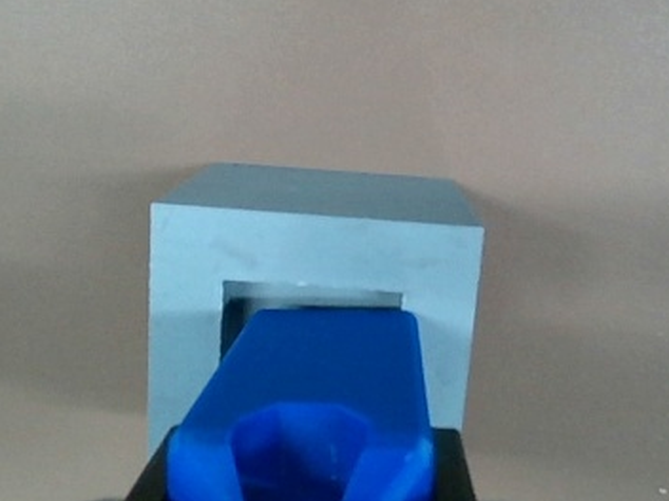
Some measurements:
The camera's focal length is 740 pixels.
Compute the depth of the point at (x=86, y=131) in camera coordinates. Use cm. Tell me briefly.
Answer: 27.2 cm from the camera.
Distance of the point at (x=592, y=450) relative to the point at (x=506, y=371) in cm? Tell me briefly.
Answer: Close to 5.0 cm.
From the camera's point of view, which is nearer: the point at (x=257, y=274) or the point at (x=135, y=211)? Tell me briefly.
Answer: The point at (x=257, y=274) sits closer.
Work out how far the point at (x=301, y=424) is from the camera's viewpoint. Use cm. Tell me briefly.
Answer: It's about 14.4 cm away.
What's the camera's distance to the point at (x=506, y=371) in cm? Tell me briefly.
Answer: It's about 28.9 cm away.
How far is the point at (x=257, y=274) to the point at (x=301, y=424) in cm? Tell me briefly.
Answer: Somewhere around 6.5 cm.
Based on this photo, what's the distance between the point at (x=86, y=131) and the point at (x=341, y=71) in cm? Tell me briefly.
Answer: My estimate is 9.7 cm.
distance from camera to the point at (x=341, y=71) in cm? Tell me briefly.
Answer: Approximately 26.3 cm.
